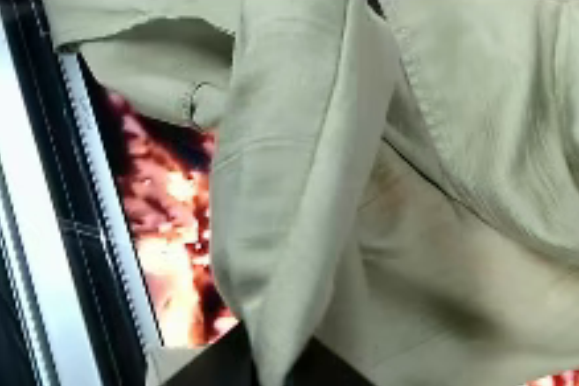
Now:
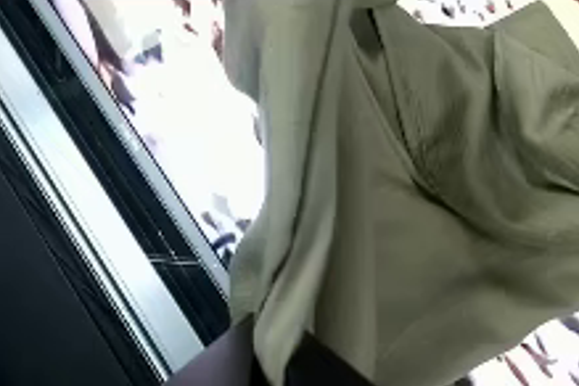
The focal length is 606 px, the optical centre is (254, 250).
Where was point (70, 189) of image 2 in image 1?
[10, 153]
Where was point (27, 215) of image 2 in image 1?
out of view
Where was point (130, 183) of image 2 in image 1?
[74, 165]
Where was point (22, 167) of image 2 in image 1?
out of view
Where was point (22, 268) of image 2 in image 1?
out of view
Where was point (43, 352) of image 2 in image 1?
out of view
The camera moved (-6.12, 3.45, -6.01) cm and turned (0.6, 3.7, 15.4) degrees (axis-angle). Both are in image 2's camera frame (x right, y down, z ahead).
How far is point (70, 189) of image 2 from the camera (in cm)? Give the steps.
In image 1: (10, 153)
Lens distortion: small
Corrected for the turn = (10, 153) rotated by (-0.6, -3.7, -15.4) degrees = (-53, 232)
Parallax in x = -53 - 70 = -123 px
Pixels from centre = -53 - 254 = -307 px
Depth = (focal length * move right - pixels from centre * move ahead) / parallax = (606 * (-6.12) - (-307) * (-6.01)) / (-123) = (-3708.72 - 1845.07) / (-123) = -5553.79 / (-123) = 45.2 cm
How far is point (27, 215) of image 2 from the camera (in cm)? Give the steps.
In image 1: out of view, so can't triangulate
Depth: about 44.2 cm
